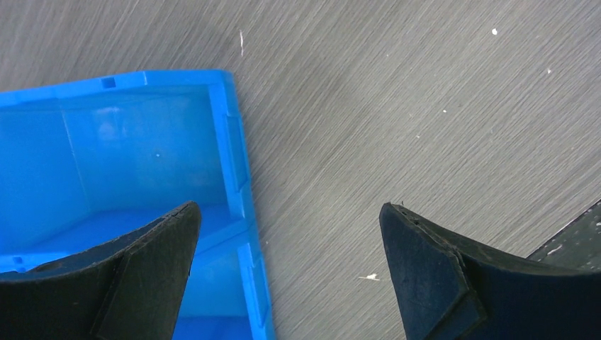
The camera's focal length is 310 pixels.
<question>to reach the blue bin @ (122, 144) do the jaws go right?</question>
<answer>no</answer>
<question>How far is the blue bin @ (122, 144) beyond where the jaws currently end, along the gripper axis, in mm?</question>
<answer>170 millimetres</answer>
